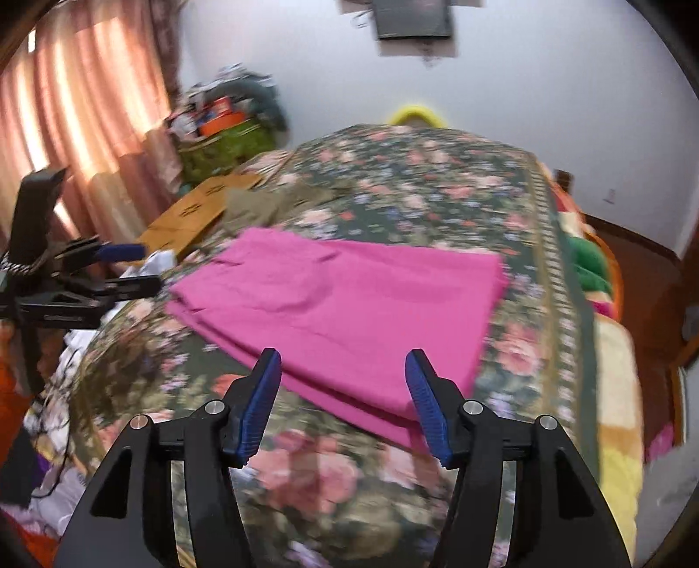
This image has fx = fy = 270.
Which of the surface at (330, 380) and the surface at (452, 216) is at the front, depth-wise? surface at (330, 380)
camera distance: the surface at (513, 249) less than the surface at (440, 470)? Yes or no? no
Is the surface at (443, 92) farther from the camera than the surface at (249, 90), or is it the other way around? surface at (249, 90)
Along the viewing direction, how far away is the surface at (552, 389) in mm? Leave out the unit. 170
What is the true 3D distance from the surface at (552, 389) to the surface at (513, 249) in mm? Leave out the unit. 221
